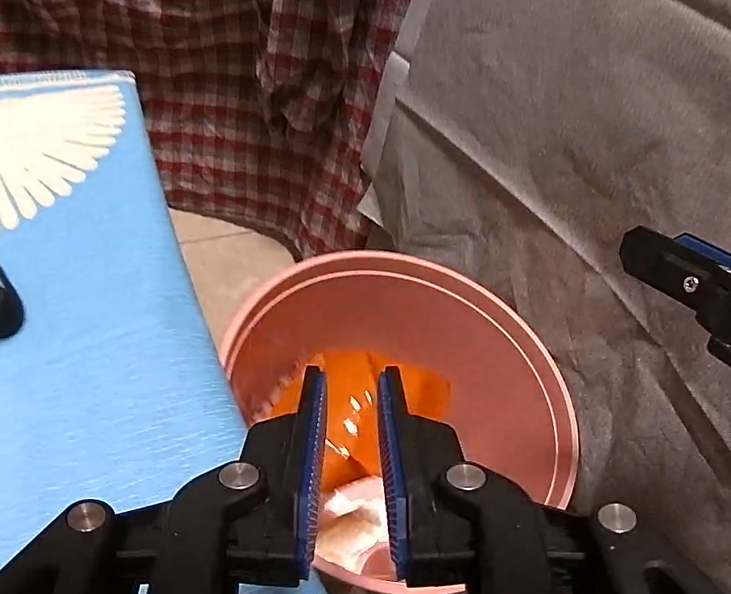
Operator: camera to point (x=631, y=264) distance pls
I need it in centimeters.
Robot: 16.4
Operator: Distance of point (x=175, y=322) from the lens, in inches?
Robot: 9.2
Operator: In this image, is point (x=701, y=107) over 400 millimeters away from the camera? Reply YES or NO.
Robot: NO
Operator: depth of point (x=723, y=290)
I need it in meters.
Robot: 0.117
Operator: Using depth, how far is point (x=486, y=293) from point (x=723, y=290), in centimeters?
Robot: 27.0
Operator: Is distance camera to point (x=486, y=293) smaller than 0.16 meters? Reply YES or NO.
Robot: NO
